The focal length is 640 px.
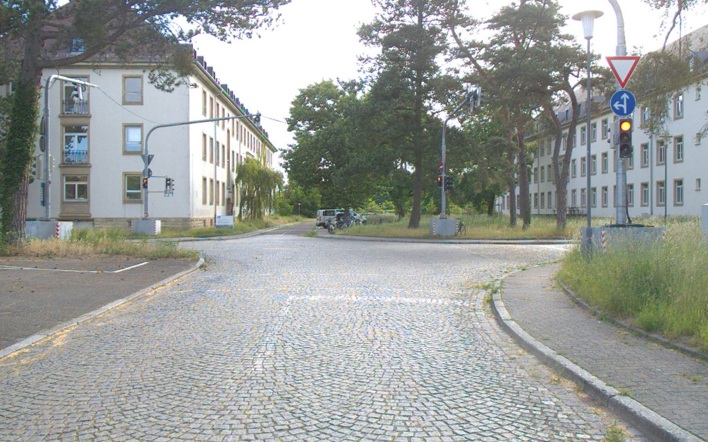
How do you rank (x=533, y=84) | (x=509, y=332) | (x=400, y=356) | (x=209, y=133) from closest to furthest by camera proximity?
(x=400, y=356) → (x=509, y=332) → (x=533, y=84) → (x=209, y=133)

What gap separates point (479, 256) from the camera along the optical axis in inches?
892

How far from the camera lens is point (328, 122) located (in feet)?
181

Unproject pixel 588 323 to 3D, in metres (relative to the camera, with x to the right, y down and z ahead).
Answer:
(3.12, 1.31, 8.47)

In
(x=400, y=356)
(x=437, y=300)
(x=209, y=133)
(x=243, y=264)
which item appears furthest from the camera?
(x=209, y=133)

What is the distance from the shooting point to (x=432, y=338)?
796cm

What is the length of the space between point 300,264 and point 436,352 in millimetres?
11768

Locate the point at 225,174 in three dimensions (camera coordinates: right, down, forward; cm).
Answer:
(-1264, -437, 6258)

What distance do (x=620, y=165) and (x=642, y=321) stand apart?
62.0 metres

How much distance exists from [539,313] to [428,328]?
6.27 ft

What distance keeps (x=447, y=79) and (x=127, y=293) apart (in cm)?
2976

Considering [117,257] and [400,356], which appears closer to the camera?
[400,356]

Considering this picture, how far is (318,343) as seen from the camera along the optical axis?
746cm

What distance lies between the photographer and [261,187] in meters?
66.9

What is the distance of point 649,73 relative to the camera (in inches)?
689

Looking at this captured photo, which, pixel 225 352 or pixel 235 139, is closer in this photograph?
pixel 225 352

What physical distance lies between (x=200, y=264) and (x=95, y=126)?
33323mm

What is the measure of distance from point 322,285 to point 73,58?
12646 millimetres

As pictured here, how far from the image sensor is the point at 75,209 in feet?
155

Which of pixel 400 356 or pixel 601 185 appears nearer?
pixel 400 356

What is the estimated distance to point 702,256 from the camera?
779 cm

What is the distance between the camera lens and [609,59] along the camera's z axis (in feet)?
48.2

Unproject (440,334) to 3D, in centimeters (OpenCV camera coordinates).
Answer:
(111, 140, 821)
